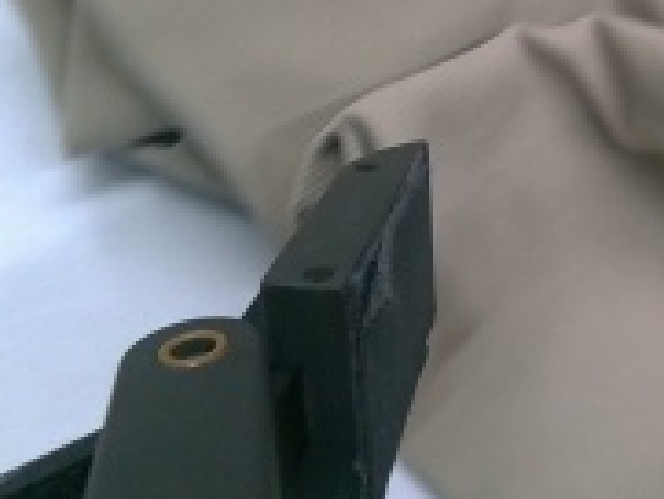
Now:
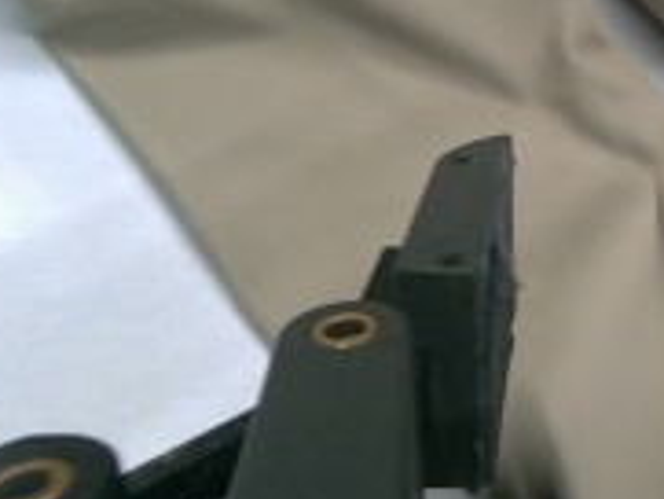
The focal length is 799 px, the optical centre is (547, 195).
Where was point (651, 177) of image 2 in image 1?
out of view
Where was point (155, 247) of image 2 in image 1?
out of view
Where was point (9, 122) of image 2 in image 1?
hidden
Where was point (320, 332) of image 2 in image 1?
on the gripper
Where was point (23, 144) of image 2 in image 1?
hidden
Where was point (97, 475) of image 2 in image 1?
on the gripper
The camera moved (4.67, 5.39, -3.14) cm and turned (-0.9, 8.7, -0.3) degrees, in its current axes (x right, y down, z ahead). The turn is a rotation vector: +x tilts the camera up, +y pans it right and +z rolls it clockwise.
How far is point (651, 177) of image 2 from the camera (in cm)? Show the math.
Same point in image 1: out of view, so can't triangulate
Depth by eye ≈ 23.0 cm
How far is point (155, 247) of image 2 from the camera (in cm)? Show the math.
Same point in image 1: out of view, so can't triangulate
Depth by eye ≈ 16.7 cm
